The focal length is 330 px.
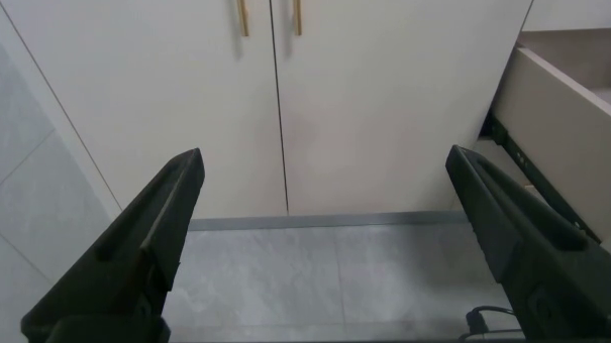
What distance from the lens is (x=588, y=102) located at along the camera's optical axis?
438 mm

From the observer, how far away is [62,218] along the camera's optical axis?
65.2 centimetres

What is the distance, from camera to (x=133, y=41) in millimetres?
532

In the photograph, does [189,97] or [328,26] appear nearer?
[328,26]

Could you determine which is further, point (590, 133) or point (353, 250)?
point (353, 250)

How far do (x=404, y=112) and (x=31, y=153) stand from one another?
2.309ft

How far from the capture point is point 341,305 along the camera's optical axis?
2.570 feet

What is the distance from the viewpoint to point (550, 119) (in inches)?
20.04

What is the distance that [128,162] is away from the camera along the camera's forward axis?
0.702 meters

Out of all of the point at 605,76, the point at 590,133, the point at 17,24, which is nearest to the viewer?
the point at 590,133

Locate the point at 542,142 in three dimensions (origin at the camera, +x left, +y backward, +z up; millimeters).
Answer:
(-389, -529, 47)

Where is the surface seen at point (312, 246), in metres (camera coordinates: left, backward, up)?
(-0.020, -0.906, -0.209)

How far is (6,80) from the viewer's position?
0.530 metres

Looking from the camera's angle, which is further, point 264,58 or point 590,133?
point 264,58

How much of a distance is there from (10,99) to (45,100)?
0.057 meters

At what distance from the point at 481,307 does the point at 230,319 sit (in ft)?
1.940

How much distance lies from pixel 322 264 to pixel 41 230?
0.621 meters

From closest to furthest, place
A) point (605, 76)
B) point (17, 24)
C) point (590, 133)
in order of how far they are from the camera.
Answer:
point (590, 133)
point (17, 24)
point (605, 76)

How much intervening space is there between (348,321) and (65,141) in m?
0.731

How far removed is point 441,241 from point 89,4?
0.934m

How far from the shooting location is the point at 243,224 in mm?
939

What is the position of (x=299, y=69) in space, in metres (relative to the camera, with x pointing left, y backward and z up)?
(0.011, -0.578, 0.181)

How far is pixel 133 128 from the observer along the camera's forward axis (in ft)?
2.114
